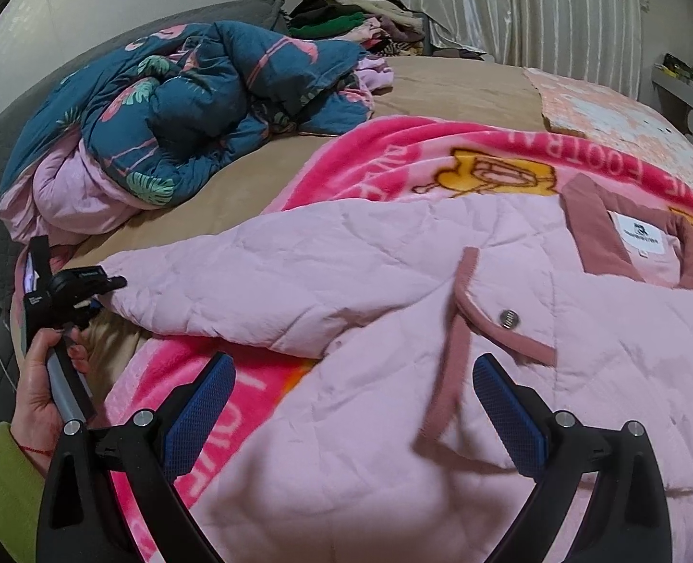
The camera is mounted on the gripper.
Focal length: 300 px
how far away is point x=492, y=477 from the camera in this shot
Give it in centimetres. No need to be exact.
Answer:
13 centimetres
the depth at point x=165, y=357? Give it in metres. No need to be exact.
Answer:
0.25 metres
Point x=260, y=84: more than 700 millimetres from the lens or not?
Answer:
Nope
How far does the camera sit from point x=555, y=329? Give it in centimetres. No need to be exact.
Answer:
15 centimetres
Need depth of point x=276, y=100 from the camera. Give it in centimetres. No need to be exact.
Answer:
56 centimetres
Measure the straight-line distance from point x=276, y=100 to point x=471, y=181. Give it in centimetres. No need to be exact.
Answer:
47 centimetres
